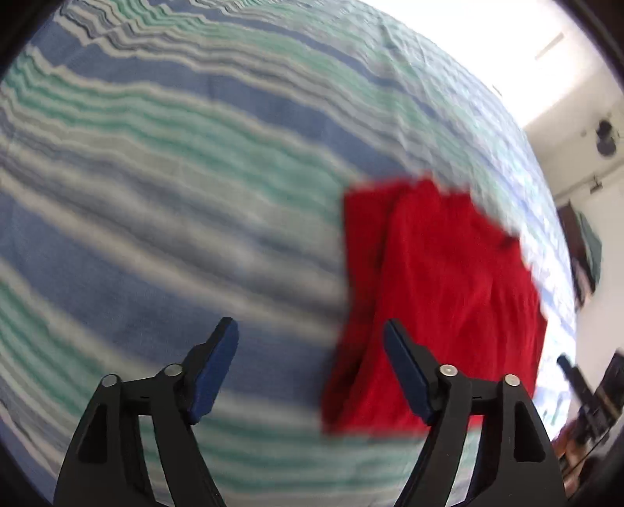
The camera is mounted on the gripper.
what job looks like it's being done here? it looks like a piece of clothing or cloth is being folded or picked up.
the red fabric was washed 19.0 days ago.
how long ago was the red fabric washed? 19.0 days ago
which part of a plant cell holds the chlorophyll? the chloroplasts
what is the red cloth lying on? a striped bed cover
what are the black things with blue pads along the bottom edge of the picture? gripper fingers
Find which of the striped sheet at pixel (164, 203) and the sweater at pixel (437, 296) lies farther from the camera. sweater
